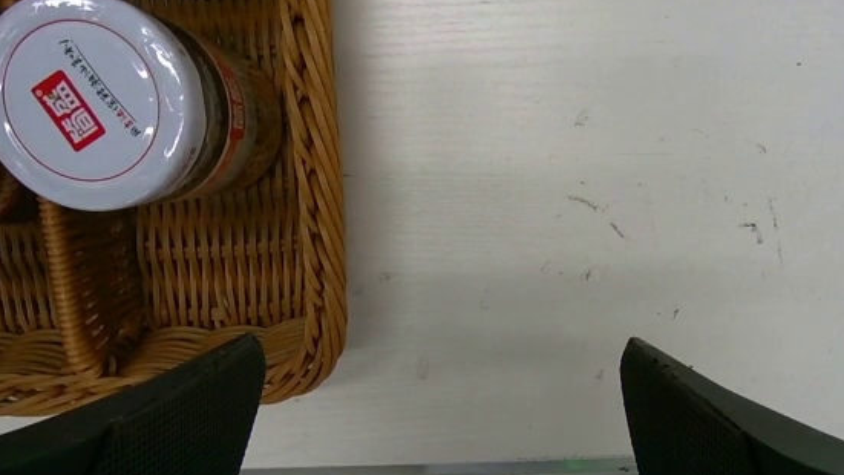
Input: How far is the white-lidded jar seen at [92, 95] from where the fingertips are? (in centimeters) Number only.
Output: 12.2
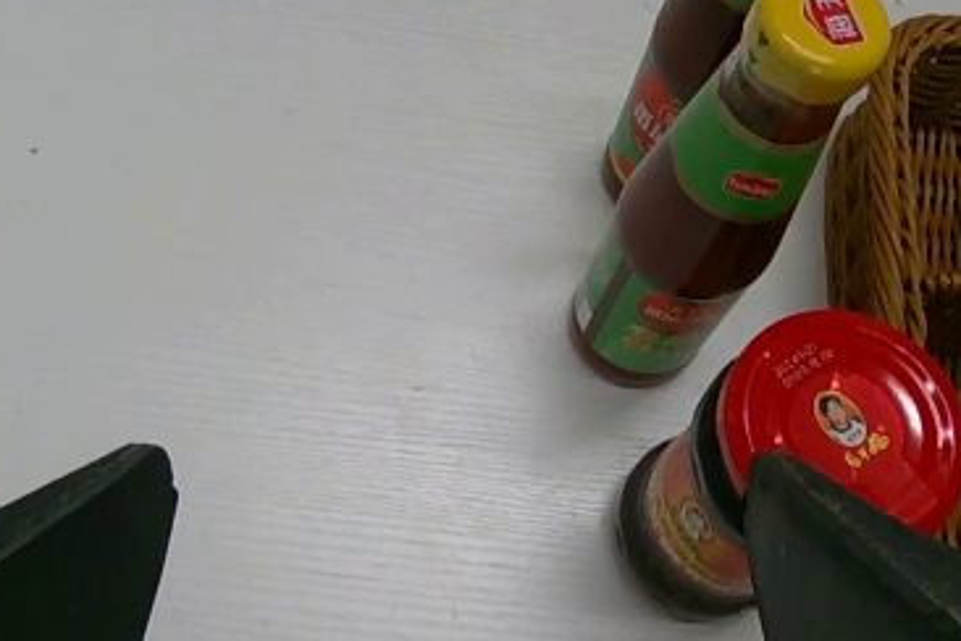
Input: How far is the wicker tray seen at [878, 216] from where the fingertips are? (in centimeters) Number only.
Output: 28.1
